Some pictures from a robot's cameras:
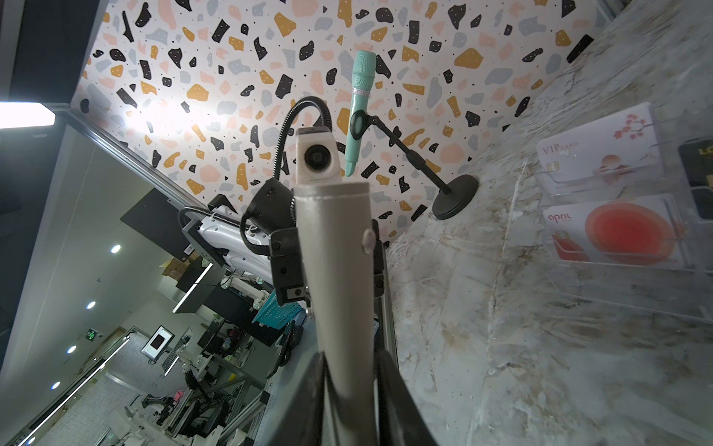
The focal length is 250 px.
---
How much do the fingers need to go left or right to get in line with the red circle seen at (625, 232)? The horizontal offset in the image from the tool tip to the red circle seen at (625, 232) is 228mm right.
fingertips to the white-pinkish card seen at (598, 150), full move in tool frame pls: The move that takes the tool tip to the white-pinkish card seen at (598, 150), in its own frame, is 222mm right, 41mm up and 169mm forward.
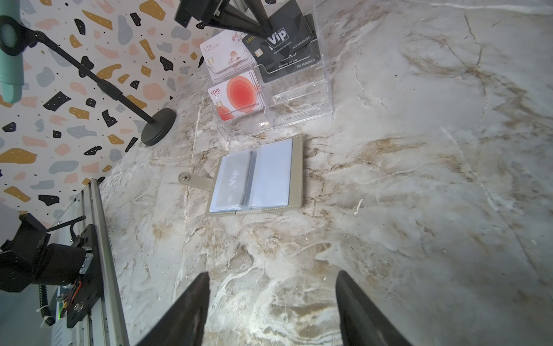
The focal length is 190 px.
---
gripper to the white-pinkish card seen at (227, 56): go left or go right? The side of the gripper that the white-pinkish card seen at (227, 56) is on is the left.
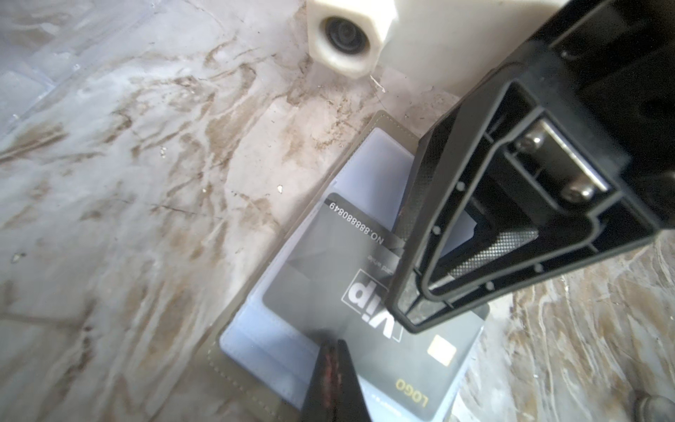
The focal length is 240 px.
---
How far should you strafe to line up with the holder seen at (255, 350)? Taken left-right from the claw, the holder seen at (255, 350) is located 30mm left.
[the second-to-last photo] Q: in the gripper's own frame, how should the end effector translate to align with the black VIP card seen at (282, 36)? For the TCP to aim directly at the black VIP card seen at (282, 36), the required in-plane correction is 11mm right and 123mm up.
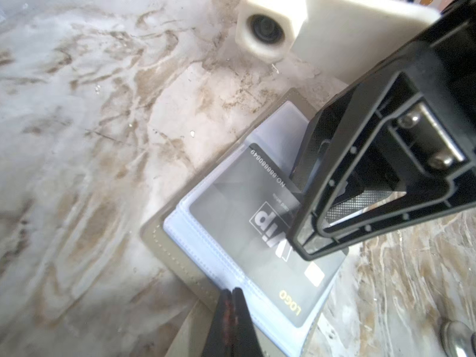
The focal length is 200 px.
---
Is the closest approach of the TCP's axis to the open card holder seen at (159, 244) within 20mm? No.
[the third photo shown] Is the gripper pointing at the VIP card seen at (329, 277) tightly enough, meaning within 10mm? No.
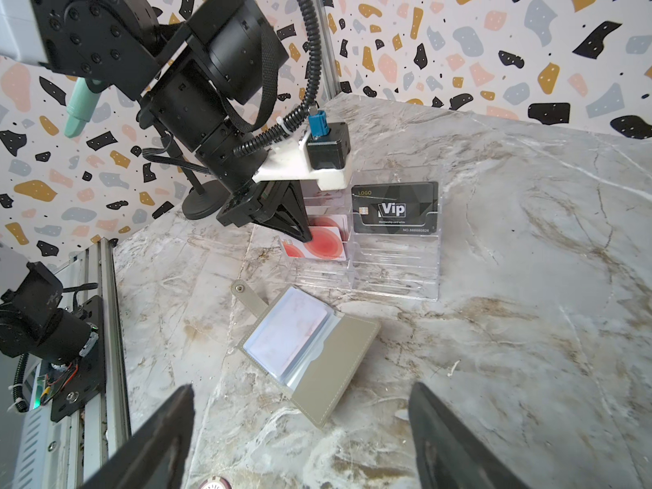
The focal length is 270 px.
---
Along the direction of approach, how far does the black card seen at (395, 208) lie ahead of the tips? The approach depth from the fingertips to the black card seen at (395, 208) is about 236mm.
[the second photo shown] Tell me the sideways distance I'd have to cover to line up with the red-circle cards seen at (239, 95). The arm's lateral step to align the jaws with the red-circle cards seen at (239, 95) is 58mm left.
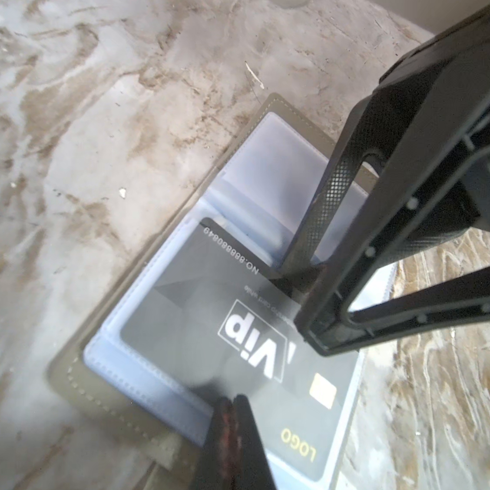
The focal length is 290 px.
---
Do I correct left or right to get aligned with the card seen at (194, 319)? The side of the gripper that the card seen at (194, 319) is on is the left.
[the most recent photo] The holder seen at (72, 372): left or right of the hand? The holder seen at (72, 372) lies to the gripper's left.
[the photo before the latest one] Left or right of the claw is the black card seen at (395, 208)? Relative to my fingers, the black card seen at (395, 208) is on my right.
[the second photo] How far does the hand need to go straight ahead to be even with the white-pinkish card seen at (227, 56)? The fingertips would draw even with the white-pinkish card seen at (227, 56) after a forward move of 304mm.
